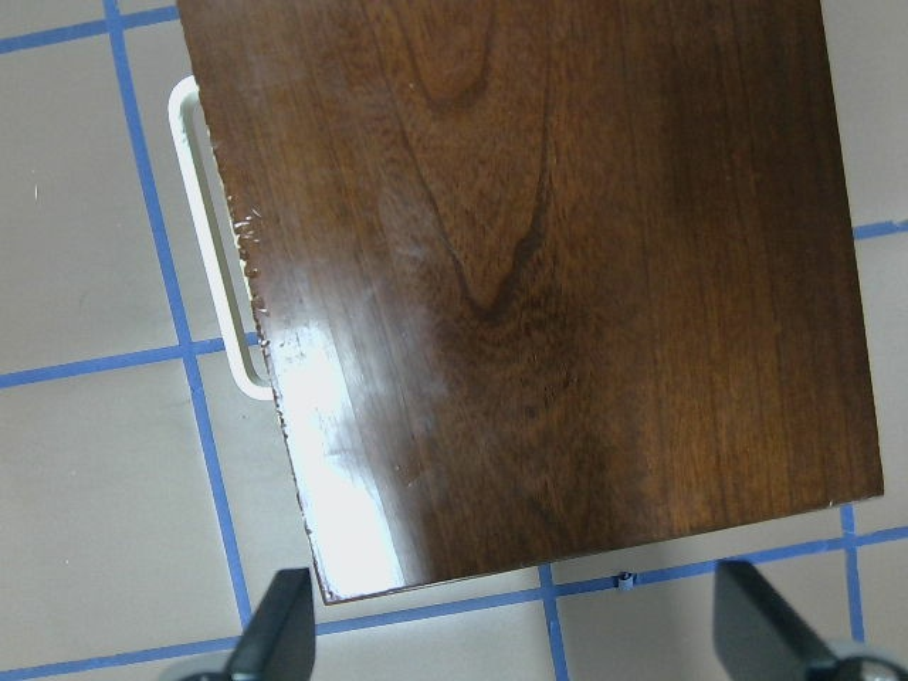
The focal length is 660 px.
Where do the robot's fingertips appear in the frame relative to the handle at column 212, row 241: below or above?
below
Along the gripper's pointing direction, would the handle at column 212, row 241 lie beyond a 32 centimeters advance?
no
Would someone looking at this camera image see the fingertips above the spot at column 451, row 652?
yes
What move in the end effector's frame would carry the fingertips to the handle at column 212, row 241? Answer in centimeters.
14.0 centimeters to the left / 8.9 centimeters up / 18.8 centimeters forward
